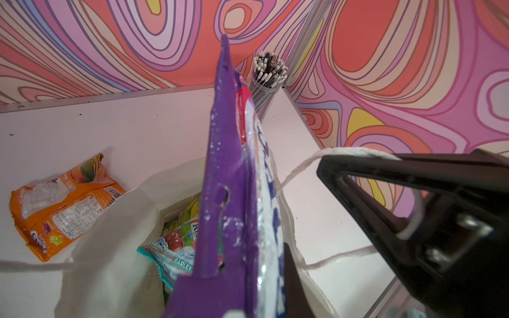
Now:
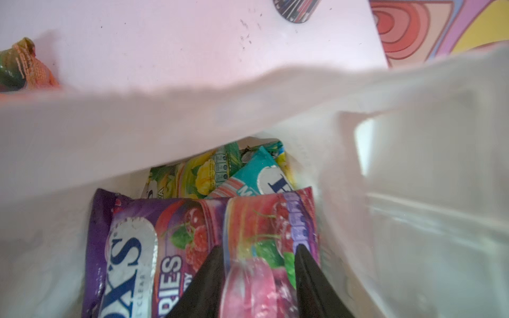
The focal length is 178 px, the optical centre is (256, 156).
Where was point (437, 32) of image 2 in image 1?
[336, 123]
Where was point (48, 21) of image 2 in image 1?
[109, 142]
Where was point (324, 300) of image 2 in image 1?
on the gripper
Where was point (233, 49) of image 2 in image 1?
hidden
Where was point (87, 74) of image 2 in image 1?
[126, 168]
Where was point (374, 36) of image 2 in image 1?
[303, 128]
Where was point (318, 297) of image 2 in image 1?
on the gripper
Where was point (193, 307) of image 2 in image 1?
on the gripper
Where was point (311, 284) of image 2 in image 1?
on the gripper
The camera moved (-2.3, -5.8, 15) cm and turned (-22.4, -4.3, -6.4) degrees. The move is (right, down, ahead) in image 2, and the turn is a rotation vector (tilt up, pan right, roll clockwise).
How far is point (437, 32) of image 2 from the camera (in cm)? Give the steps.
Same point in image 1: (336, 123)
Lens distortion: small, but non-square pixels can throw off triangulation
Depth by eye ≈ 35.6 cm
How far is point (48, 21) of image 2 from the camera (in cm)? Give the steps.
Same point in image 1: (109, 142)
Lens distortion: small, but non-square pixels can throw off triangulation
Depth by eye ≈ 23.2 cm
